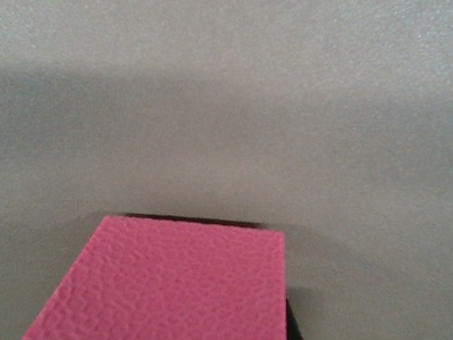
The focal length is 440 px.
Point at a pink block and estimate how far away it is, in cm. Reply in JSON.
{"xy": [158, 334], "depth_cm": 10.1}
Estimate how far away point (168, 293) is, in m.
0.113
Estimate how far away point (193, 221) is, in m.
0.156
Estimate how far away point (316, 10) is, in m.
0.136
